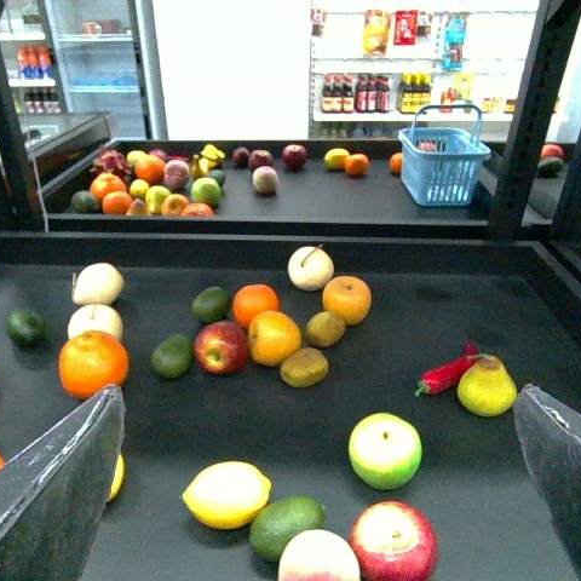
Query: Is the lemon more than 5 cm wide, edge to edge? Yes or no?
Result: yes
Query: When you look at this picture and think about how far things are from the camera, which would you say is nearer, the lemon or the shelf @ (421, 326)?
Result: the lemon
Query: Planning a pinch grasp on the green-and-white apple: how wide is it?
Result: 8.4 cm
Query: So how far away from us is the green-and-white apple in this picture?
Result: 53.8 cm
